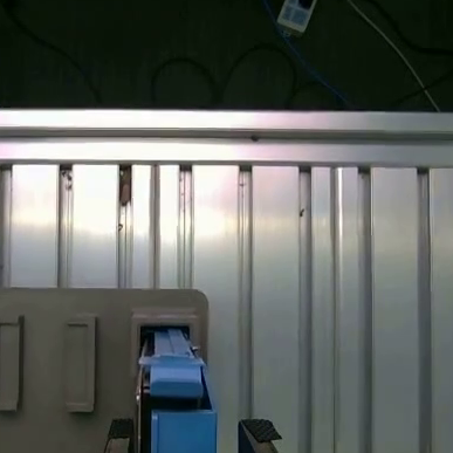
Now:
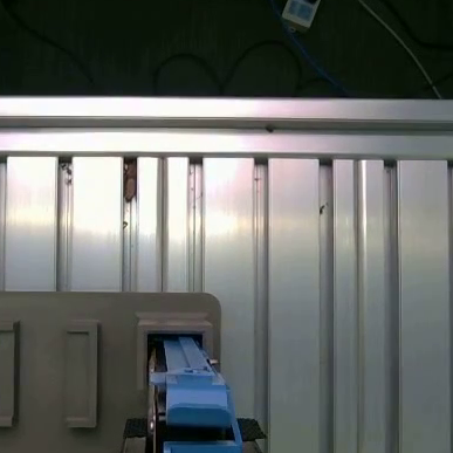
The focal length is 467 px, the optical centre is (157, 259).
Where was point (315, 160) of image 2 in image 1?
[295, 168]
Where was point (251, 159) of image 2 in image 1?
[236, 167]
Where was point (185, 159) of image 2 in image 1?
[176, 167]
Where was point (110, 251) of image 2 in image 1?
[107, 250]
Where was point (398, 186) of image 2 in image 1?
[371, 191]
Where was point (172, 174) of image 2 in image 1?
[164, 181]
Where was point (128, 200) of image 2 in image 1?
[123, 204]
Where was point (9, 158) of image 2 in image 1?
[15, 166]
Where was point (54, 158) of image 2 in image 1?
[55, 166]
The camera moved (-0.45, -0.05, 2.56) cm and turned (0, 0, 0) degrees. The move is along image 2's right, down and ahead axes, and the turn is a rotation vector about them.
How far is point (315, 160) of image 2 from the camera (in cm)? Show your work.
In image 1: (295, 168)
Lens distortion: small
With the camera's turn undone = (295, 168) rotated by (0, 0, 0) degrees = (295, 168)
Shift in x = 295 - 315 = -20 px
Pixels from centre = 295 - 157 = 138 px
Depth = (focal length * move right - pixels from centre * move ahead) / shift = (467 * (-0.45) - 138 * 2.56) / (-20) = (-210.15 - 353.28) / (-20) = -563.43 / (-20) = 28.2 cm
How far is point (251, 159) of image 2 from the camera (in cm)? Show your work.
In image 1: (236, 167)
Lens distortion: small
With the camera's turn undone = (236, 167) rotated by (0, 0, 0) degrees = (236, 167)
Shift in x = 236 - 251 = -15 px
Pixels from centre = 236 - 157 = 79 px
Depth = (focal length * move right - pixels from centre * move ahead) / shift = (467 * (-0.45) - 79 * 2.56) / (-15) = (-210.15 - 202.24) / (-15) = -412.39 / (-15) = 27.5 cm
